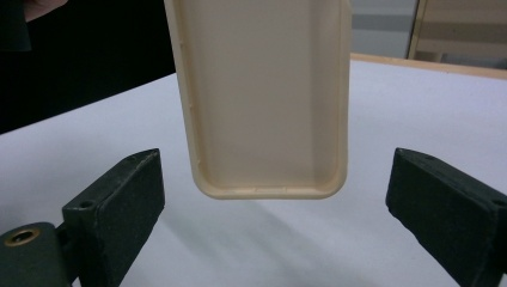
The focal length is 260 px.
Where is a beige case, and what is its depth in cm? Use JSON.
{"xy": [261, 50], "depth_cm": 12.6}
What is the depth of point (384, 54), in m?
1.39
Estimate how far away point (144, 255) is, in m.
0.18
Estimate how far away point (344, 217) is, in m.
0.18
